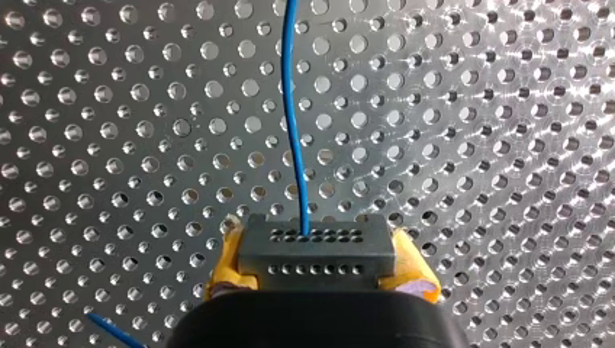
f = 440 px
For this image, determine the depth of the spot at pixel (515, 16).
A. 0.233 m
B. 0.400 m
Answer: A
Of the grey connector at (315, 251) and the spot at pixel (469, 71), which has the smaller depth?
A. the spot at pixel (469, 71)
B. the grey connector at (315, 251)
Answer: B
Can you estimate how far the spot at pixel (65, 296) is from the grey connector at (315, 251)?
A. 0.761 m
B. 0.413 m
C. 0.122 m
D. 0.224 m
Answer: D
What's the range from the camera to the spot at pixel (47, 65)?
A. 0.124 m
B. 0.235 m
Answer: B
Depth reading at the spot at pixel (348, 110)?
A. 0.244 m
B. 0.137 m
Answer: A
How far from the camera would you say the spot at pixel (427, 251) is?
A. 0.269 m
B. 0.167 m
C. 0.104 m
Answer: A
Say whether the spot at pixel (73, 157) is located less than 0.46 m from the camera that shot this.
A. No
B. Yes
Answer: B
